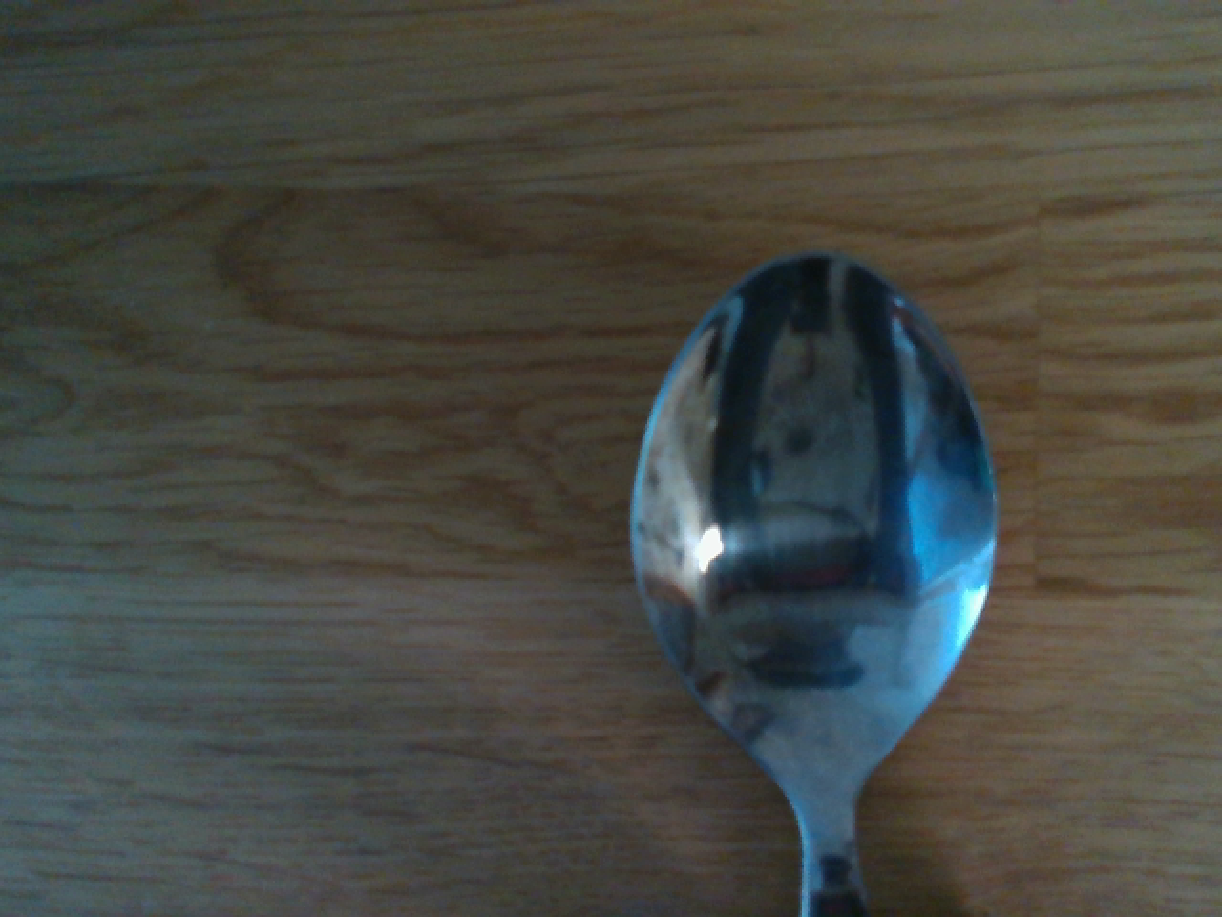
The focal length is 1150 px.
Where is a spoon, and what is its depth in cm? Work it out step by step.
Pixel: (816, 495)
Edges: (632, 512), (967, 640)
Span in pixels = sqrt((967 - 632)^2 + (640 - 512)^2) = 359 px
True span: about 3.9 cm
Distance = focal length * true span / span in pixels = 1150 * 3.9 / 359 = 12.5 cm
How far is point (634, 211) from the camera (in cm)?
14.8
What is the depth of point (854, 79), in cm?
14.8
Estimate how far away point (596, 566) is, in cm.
14.6
